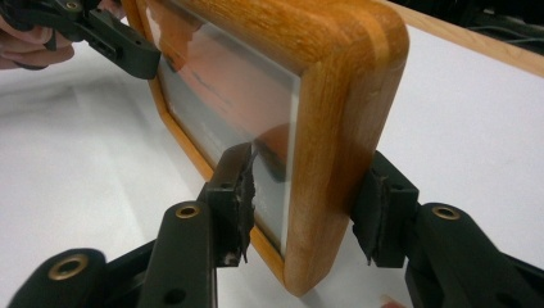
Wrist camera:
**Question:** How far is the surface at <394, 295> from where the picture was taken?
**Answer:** The surface at <394, 295> sits about 139 mm away.

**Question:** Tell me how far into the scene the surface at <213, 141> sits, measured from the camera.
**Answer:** Looks like 160 mm.

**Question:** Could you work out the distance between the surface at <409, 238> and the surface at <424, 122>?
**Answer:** Close to 179 mm.

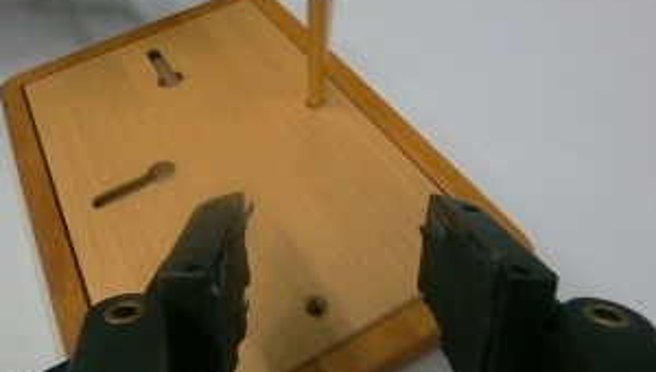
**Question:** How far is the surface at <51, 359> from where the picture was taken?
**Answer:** The surface at <51, 359> sits about 132 mm away.

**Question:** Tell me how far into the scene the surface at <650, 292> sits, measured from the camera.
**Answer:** Looks like 144 mm.

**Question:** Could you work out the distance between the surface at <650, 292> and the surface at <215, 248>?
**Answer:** Close to 133 mm.

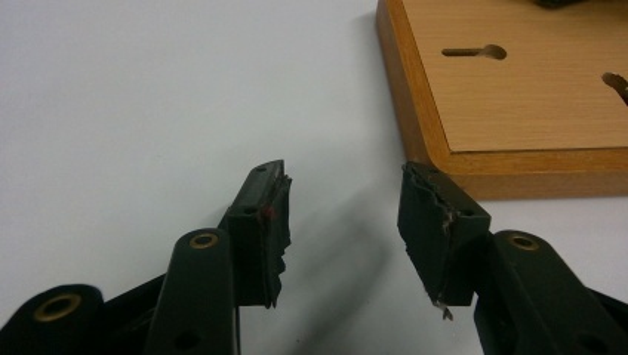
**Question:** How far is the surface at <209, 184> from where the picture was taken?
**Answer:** The surface at <209, 184> sits about 127 mm away.

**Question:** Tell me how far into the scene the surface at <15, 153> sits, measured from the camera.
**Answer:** Looks like 136 mm.

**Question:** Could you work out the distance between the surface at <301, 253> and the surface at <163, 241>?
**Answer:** Close to 50 mm.

